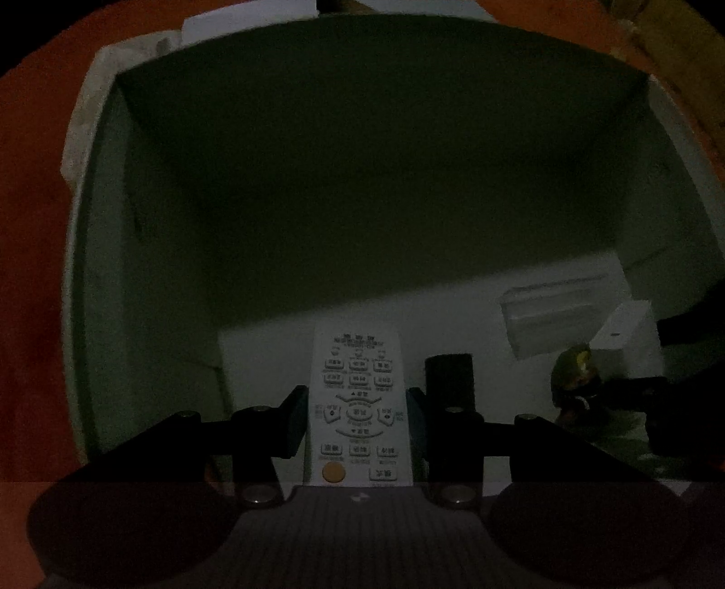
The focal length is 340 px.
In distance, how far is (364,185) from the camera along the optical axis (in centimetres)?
23.1

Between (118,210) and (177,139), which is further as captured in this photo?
(177,139)

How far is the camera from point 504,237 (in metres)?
0.231

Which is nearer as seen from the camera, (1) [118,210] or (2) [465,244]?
(1) [118,210]

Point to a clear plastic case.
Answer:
(562, 312)

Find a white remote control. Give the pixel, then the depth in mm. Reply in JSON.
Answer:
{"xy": [357, 399], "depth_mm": 150}

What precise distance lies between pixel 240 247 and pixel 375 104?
125 millimetres

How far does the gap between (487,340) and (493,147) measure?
143 millimetres

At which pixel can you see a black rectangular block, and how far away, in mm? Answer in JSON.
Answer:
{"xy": [448, 378], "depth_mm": 192}

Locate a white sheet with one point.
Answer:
(249,17)

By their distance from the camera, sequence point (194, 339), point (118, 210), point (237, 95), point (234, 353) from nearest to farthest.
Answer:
1. point (118, 210)
2. point (237, 95)
3. point (194, 339)
4. point (234, 353)

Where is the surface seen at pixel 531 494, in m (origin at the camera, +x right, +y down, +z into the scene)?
(0.034, 0.035, 0.057)

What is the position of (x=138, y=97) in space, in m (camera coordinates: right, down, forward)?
(-0.104, -0.104, 0.108)

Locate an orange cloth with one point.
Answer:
(32, 253)

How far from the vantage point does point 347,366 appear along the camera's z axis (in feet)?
0.516

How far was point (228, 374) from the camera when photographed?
0.199 meters

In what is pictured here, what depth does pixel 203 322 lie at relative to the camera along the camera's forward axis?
0.187 meters

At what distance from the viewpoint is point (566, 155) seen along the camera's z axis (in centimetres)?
24.0

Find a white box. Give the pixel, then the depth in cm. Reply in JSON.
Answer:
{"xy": [104, 281], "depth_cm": 9.3}

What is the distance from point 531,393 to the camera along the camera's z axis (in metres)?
0.210

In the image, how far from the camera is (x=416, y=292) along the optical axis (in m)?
0.218

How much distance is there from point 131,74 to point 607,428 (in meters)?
0.323

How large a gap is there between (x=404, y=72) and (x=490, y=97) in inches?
2.49
